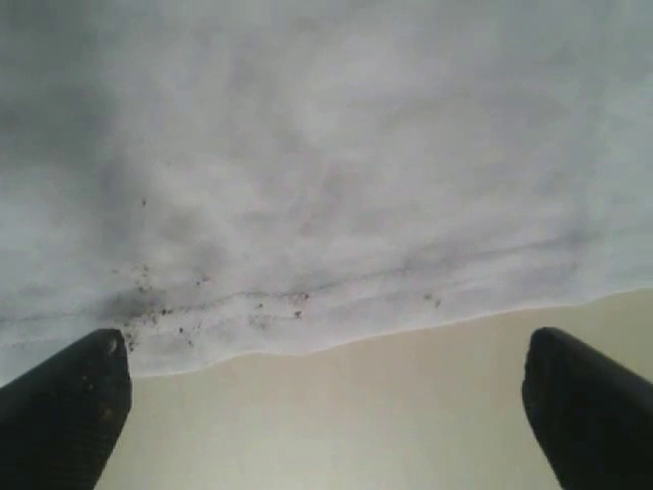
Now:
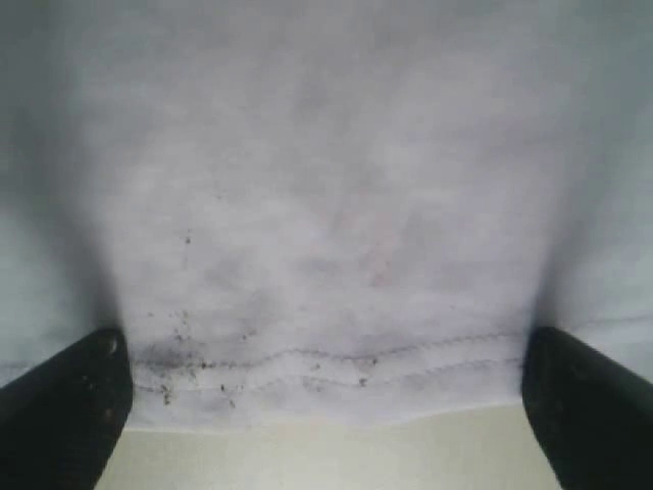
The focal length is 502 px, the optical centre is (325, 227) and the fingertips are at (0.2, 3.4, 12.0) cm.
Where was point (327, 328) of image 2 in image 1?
[266, 271]
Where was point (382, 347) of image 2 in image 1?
[312, 284]
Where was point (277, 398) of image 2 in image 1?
[228, 335]
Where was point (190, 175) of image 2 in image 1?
[143, 147]
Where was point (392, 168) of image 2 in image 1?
[309, 136]
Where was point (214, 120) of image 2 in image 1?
[161, 99]
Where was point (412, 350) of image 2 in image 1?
[337, 286]
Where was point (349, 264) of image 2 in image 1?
[280, 216]
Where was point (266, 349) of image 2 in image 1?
[217, 293]
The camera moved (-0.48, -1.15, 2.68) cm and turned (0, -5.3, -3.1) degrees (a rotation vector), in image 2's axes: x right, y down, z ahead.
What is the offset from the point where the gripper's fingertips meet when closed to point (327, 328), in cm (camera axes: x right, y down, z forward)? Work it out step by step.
Match in image 1: (266, 271)
Lens distortion: small
Without the rotation = (266, 271) rotated by (0, 5.3, 3.1) degrees = (310, 269)
Parallax in y = 269 - 328 = -59 px
Pixels from centre = 269 - 227 = 42 px
Depth = (focal length * move down - pixels from centre * move ahead) / parallax = (502 * (-1.15) - 42 * 2.68) / (-59) = (-577.3 - 112.56) / (-59) = -689.86 / (-59) = 11.7 cm
Right of the camera = (x - centre x) * depth / focal length = (327 - 325) * 11.7 / 502 = 0.0 cm
Down from the camera = (y - centre y) * depth / focal length = (328 - 227) * 11.7 / 502 = 2.4 cm
From the fingertips = (right, down, depth) - fingertips = (0.0, 2.4, 11.7) - (0.2, 3.4, 12.0) = (-0.2, -1.0, -0.3) cm
Would the fingertips close on that exact spot? maybe
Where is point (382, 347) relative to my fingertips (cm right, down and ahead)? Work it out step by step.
Match in image 1: (312, 284)
Lens distortion: small
Without the rotation = (312, 284) rotated by (0, 5.3, 3.1) degrees = (355, 285)
Parallax in y = 285 - 347 = -62 px
Pixels from centre = 285 - 227 = 58 px
Depth = (focal length * move down - pixels from centre * move ahead) / parallax = (502 * (-1.15) - 58 * 2.68) / (-62) = (-577.3 - 155.44) / (-62) = -732.74 / (-62) = 11.8 cm
Right of the camera = (x - centre x) * depth / focal length = (382 - 325) * 11.8 / 502 = 1.3 cm
Down from the camera = (y - centre y) * depth / focal length = (347 - 227) * 11.8 / 502 = 2.8 cm
From the fingertips = (right, down, depth) - fingertips = (1.3, 2.8, 11.8) - (0.2, 3.4, 12.0) = (1.1, -0.6, -0.2) cm
Would the fingertips close on that exact spot? yes
